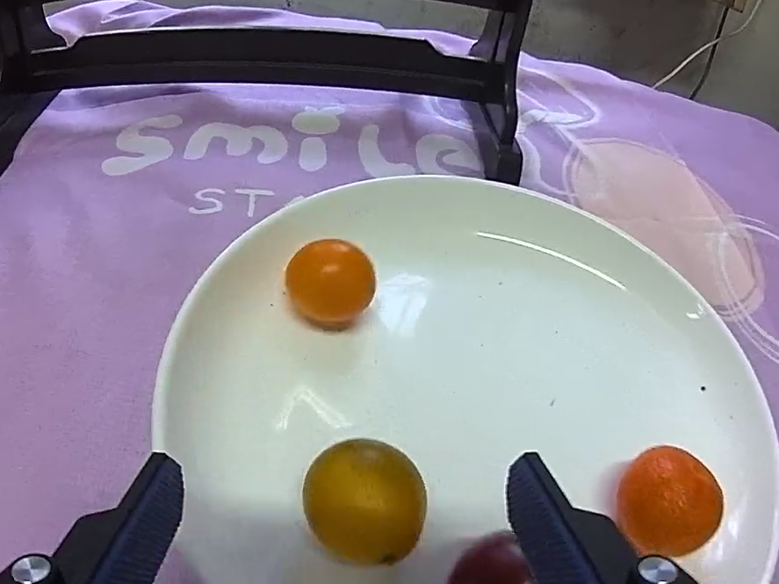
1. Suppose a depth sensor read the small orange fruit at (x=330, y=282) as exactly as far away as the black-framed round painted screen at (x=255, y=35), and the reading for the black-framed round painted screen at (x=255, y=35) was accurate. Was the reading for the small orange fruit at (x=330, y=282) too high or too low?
too high
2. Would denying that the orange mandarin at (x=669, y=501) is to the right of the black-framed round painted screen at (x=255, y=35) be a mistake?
yes
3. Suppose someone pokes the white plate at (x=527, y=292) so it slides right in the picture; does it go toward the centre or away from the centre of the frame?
away from the centre
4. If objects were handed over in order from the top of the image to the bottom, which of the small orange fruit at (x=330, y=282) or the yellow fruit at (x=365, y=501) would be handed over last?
the yellow fruit
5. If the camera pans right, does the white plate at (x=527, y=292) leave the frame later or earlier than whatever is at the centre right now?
later
